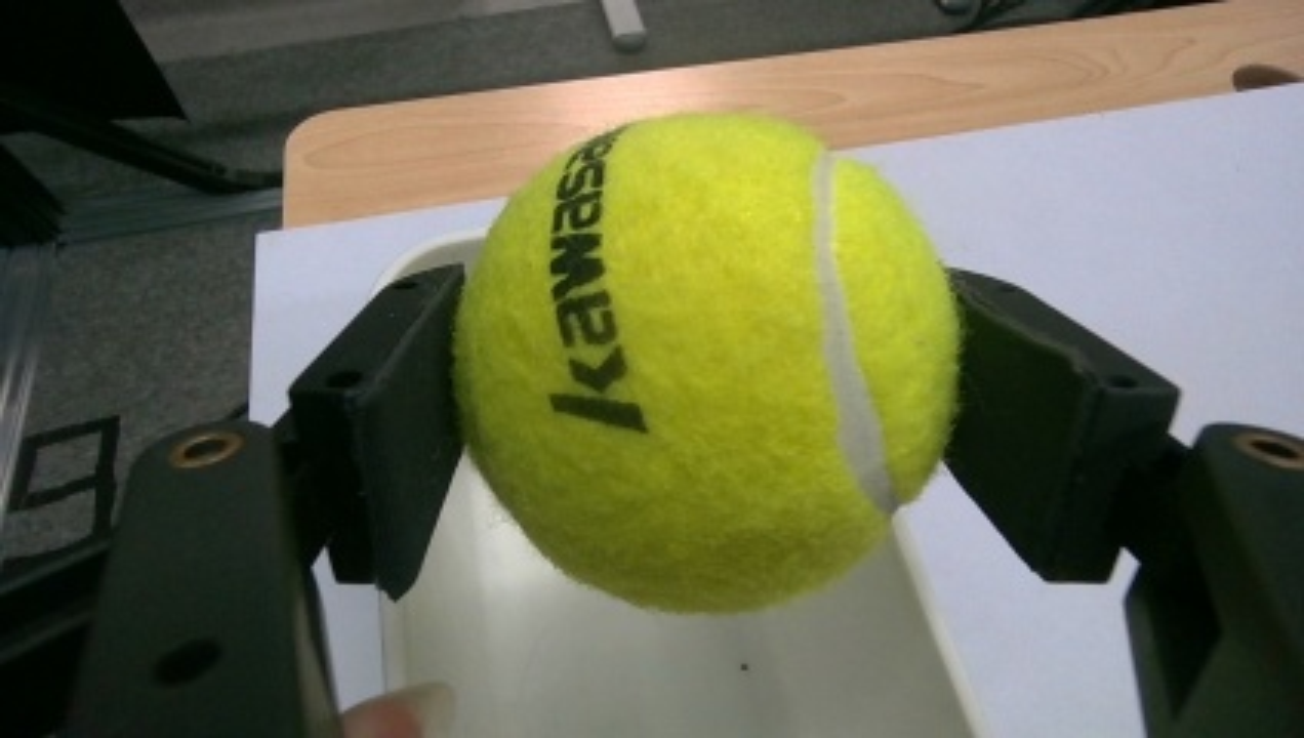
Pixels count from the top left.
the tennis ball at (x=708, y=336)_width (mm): 66
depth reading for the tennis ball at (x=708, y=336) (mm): 72
